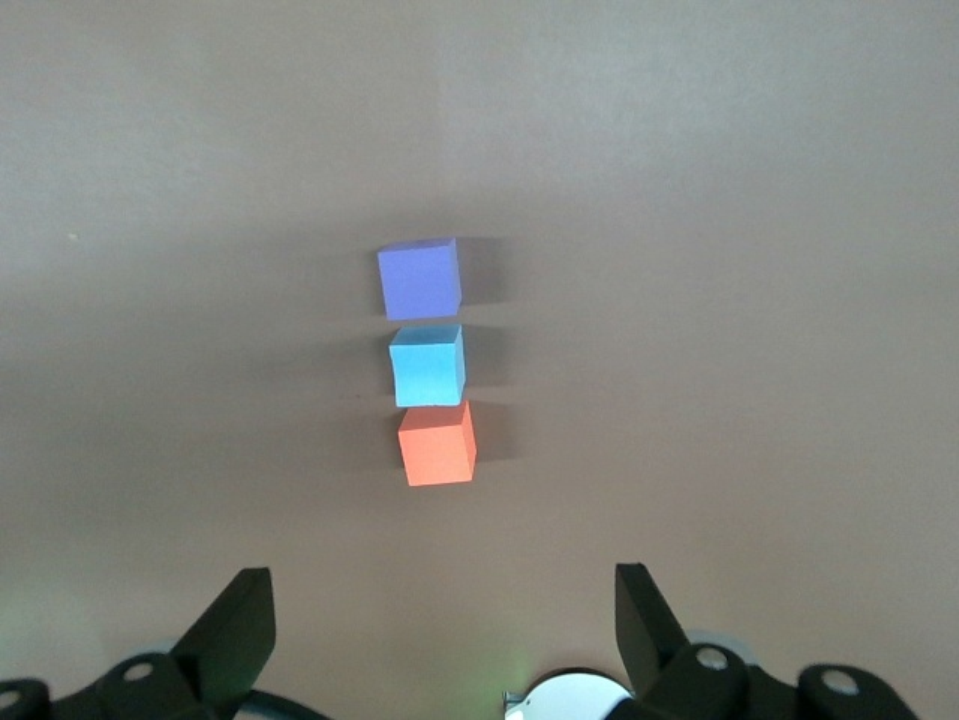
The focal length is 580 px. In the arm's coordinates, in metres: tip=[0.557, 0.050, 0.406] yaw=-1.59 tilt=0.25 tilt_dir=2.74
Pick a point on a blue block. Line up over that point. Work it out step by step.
Blue block: at (421, 269)
Where the gripper would land: (506, 280)
Error right in the image ≈ -0.068 m
Error up in the image ≈ 0.022 m
Image right, in the arm's axes = (cos(yaw), sin(yaw)) = (cos(-1.59), sin(-1.59)) = (-0.019, -1.000)
Image up, in the arm's axes = (-sin(yaw), cos(yaw)) = (1.000, -0.019)
Move = error right · image right + error up · image up = -0.068 · (-0.019, -1.000) + 0.022 · (1.000, -0.019) = (0.023, 0.068) m
New position = tip + move = (0.557, 0.050) + (0.023, 0.068) = (0.580, 0.118) m
Distance to move = √(0.023² + 0.068²) = 0.072 m
Already lined up (within 0.02 m)? 0.072 ≥ 0.02, so no
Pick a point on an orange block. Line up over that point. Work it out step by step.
Orange block: at (438, 443)
Where the gripper would land: (506, 280)
Error right in the image ≈ -0.062 m
Error up in the image ≈ -0.143 m
Image right, in the arm's axes = (cos(yaw), sin(yaw)) = (cos(-1.59), sin(-1.59)) = (-0.019, -1.000)
Image up, in the arm's axes = (-sin(yaw), cos(yaw)) = (1.000, -0.019)
Move = error right · image right + error up · image up = -0.062 · (-0.019, -1.000) + (-0.143) · (1.000, -0.019) = (-0.142, 0.065) m
New position = tip + move = (0.557, 0.050) + (-0.142, 0.065) = (0.415, 0.115) m
Distance to move = √((-0.142)² + 0.065²) = 0.156 m
Already lined up (within 0.02 m)? 0.156 ≥ 0.02, so no
